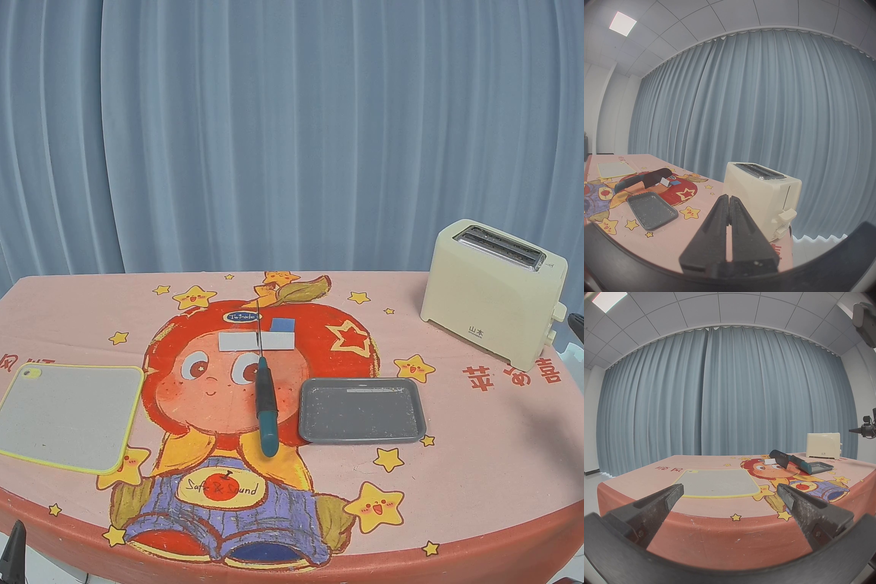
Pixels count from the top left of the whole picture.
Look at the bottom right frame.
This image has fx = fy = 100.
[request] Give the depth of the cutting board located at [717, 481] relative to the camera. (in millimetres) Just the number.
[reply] 300
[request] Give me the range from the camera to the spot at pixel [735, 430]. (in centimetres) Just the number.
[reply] 119.1
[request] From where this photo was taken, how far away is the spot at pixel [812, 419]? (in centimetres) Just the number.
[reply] 121.3
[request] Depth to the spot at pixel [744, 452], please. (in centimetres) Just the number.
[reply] 121.5
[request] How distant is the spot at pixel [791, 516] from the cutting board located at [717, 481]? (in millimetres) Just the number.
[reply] 225
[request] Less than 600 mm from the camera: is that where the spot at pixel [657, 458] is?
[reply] no
